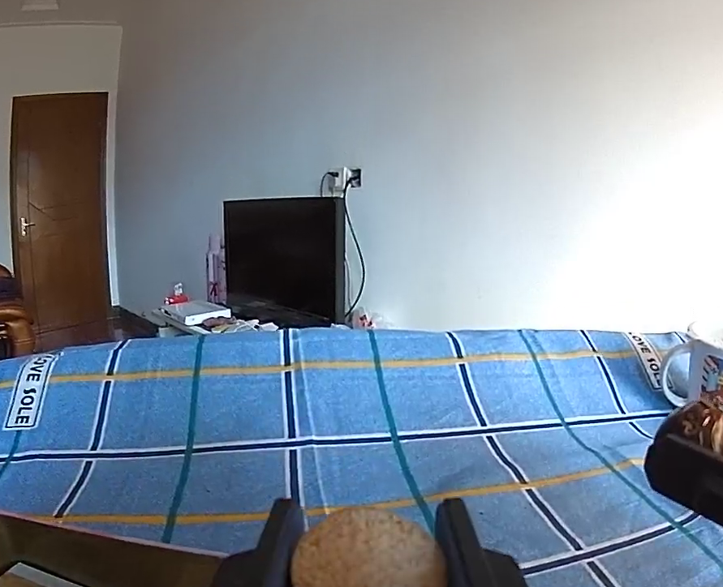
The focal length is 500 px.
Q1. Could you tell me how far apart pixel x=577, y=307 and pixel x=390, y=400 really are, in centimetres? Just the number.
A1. 102.4

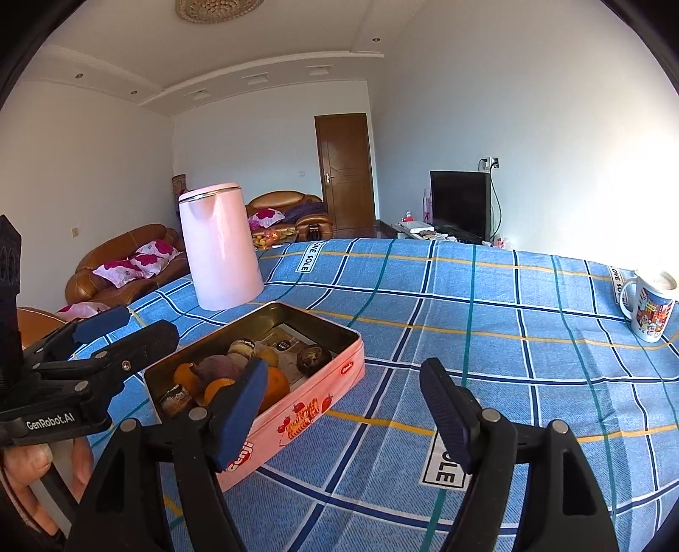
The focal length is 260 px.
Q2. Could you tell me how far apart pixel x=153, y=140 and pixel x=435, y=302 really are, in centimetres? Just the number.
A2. 475.1

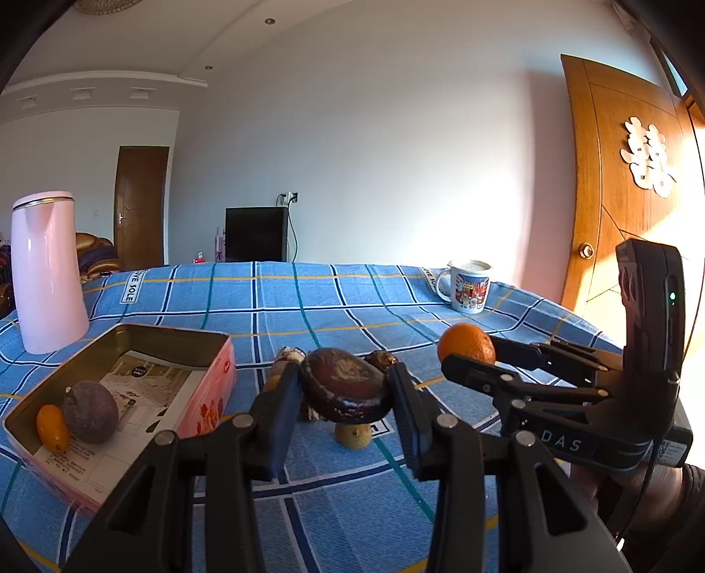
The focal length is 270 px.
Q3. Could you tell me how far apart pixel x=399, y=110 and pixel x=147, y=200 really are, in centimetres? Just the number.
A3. 395.5

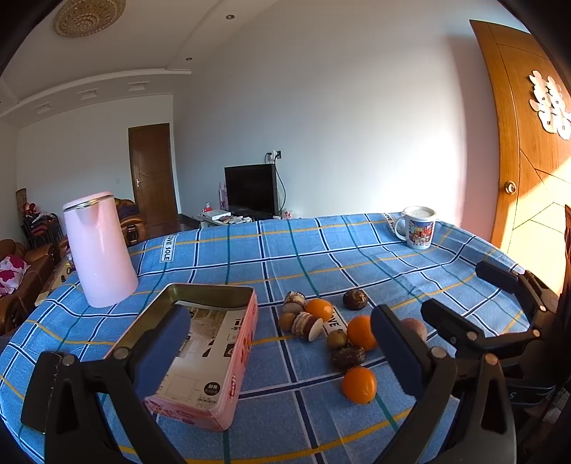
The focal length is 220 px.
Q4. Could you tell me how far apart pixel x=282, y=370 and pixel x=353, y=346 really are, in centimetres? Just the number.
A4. 8.5

